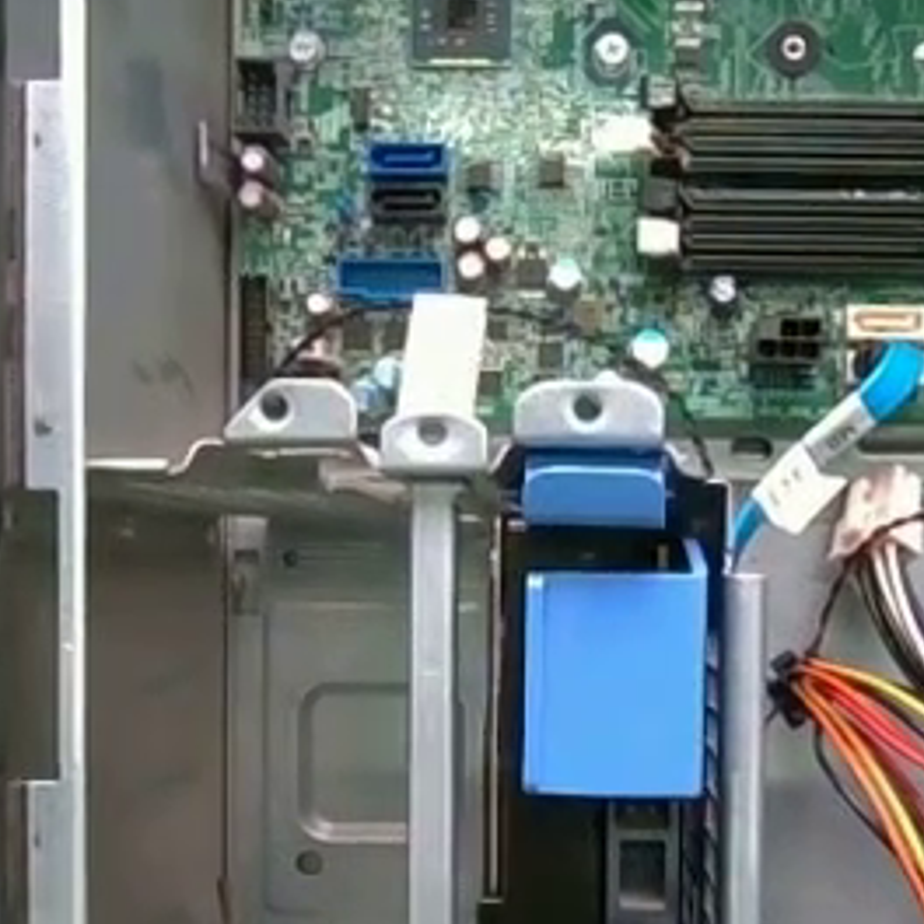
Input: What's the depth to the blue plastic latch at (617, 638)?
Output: About 16.1 cm
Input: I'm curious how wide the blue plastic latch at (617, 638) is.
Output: About 2.1 cm
